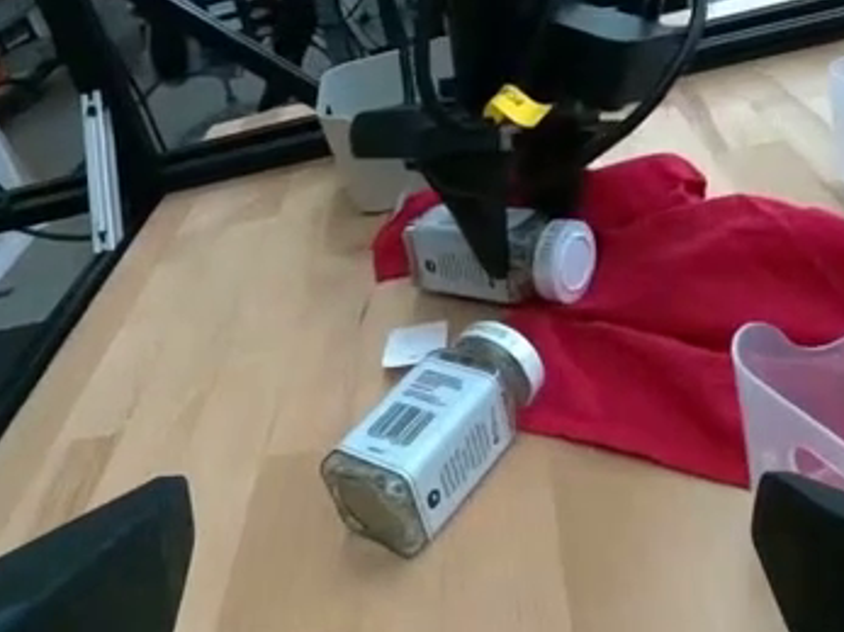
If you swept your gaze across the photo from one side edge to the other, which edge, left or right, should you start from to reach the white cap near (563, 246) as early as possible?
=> right
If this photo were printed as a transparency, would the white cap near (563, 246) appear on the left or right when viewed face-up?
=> right
